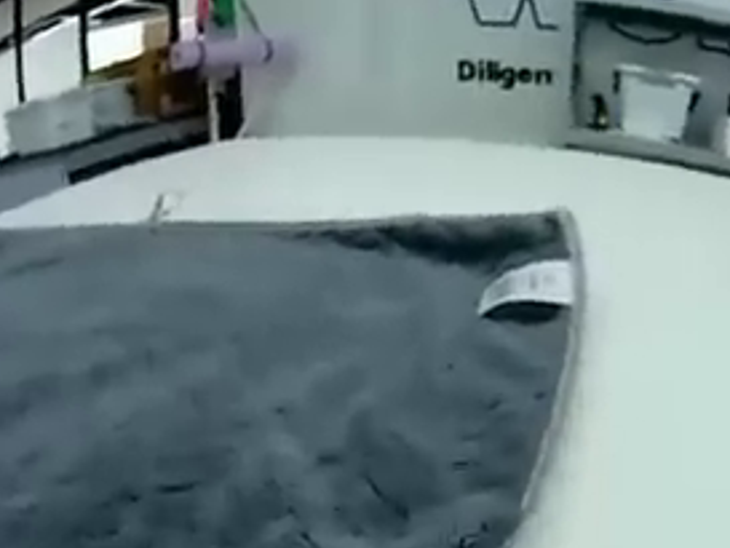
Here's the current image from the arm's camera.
Comparing point (78, 14) with point (60, 474), the nearer to the camera is point (60, 474).
Comparing point (335, 9) with point (616, 183), the nearer to the camera is point (616, 183).
Comparing point (54, 65) with point (707, 383), the nearer to the camera is point (707, 383).
The photo places point (172, 356) at a depth of 25.9 centimeters.
Measured in 3D, the distance from point (54, 65) to point (60, 474) is 542.5 centimeters.
